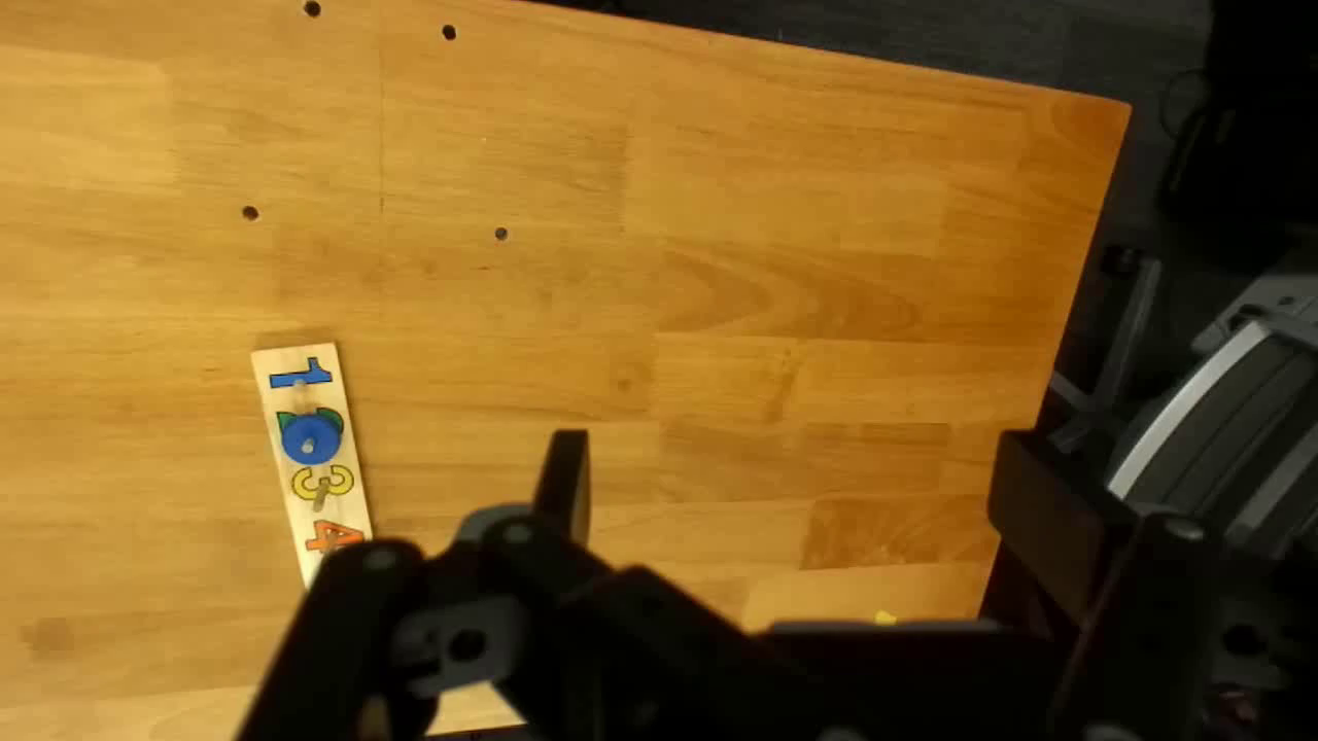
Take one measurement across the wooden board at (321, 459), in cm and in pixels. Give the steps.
Real size ~ 5.6 cm
Edge pixels: (277, 469), (356, 452)
Apparent size = sqrt((356 - 277)**2 + (469 - 452)**2) = 81 px
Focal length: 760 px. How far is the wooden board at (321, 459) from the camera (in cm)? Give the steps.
Distance from the camera = focal length * real size / apparent size = 760 * 5.6 / 81 = 52.5 cm
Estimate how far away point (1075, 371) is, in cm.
177.7
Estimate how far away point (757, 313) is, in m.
0.61
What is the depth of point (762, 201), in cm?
57.5
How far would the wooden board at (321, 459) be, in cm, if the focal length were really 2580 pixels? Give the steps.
Distance from the camera = focal length * real size / apparent size = 2580 * 5.6 / 81 = 178.4 cm
